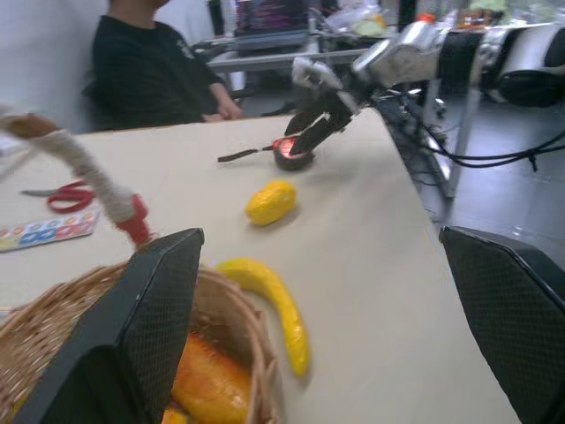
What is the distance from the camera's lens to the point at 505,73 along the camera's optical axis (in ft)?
1.188

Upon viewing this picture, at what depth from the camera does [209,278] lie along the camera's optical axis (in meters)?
0.254

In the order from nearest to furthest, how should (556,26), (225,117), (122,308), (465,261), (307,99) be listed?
1. (122,308)
2. (465,261)
3. (556,26)
4. (307,99)
5. (225,117)

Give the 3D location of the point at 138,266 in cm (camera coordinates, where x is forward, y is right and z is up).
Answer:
(7.1, -2.9, -1.1)

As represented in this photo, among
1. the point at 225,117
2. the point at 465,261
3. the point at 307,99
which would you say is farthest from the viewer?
the point at 225,117

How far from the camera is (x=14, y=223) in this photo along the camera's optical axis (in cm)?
54.8

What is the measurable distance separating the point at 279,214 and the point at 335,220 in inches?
2.95

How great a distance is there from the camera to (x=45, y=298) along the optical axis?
0.788 ft

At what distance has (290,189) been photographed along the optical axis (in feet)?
1.497

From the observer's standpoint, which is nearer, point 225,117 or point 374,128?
point 374,128

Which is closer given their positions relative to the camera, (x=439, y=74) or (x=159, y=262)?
(x=159, y=262)

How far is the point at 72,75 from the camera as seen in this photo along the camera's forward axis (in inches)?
35.37

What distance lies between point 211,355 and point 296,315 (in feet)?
0.303

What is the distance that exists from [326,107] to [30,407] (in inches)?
19.25

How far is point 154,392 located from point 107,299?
0.020m

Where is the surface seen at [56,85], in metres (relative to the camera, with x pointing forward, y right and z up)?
(0.855, -0.550, 0.315)

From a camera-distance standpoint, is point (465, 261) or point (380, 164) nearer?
point (465, 261)

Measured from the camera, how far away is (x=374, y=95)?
486mm

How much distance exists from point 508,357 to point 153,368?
0.072m

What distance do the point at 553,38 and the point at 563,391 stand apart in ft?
1.327

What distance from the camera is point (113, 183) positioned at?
0.208m

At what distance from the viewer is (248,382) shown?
9.51 inches

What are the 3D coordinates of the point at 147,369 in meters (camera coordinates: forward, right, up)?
(0.063, -0.024, -0.028)
